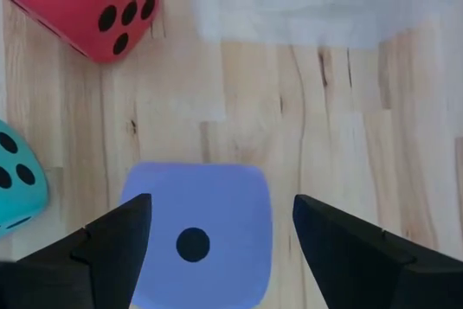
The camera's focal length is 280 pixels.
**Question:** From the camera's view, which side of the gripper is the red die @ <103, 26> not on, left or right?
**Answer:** Right.

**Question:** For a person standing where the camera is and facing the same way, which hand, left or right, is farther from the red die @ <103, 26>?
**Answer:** Right.

